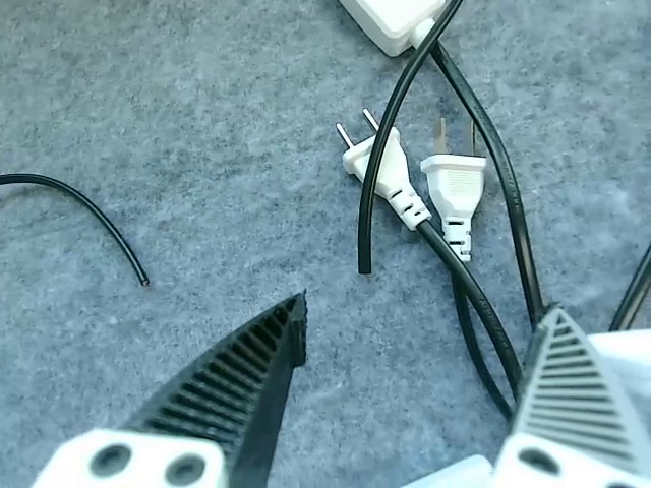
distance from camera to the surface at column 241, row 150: 18 centimetres.
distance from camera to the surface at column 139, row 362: 18 centimetres.
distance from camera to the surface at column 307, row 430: 16 centimetres.
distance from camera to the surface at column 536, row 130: 17 centimetres.
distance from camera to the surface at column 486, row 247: 16 centimetres.
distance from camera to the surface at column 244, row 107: 19 centimetres.
